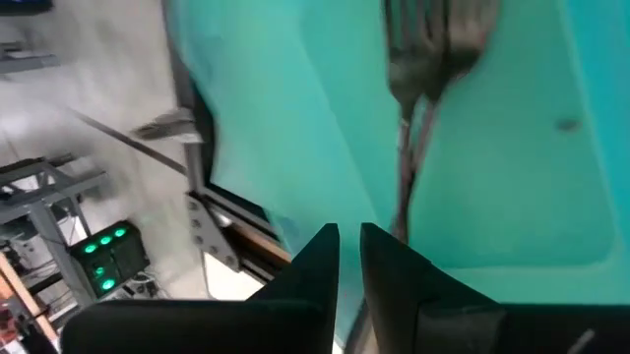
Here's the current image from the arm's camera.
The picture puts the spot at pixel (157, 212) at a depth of 2.32 meters.
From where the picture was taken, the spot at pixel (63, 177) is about 2.50 meters away.
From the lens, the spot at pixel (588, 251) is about 0.14 meters away.
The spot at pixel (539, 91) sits 0.13 meters from the camera.
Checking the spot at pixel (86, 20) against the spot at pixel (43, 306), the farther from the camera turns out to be the spot at pixel (43, 306).
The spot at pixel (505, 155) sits 0.15 meters from the camera.
